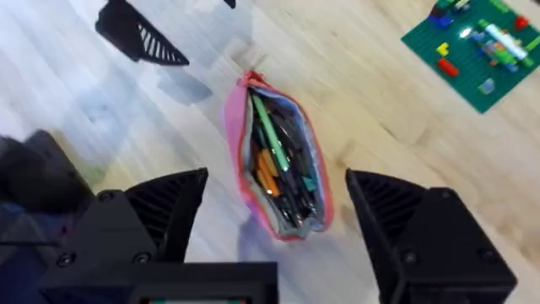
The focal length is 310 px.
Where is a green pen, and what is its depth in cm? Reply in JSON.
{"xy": [259, 106], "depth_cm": 39.2}
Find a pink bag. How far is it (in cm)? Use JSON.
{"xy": [239, 108], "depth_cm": 37.7}
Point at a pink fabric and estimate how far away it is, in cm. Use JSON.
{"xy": [251, 79], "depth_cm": 37.8}
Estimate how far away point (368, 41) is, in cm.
47.6
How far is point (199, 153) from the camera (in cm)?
45.2
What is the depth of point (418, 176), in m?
0.423
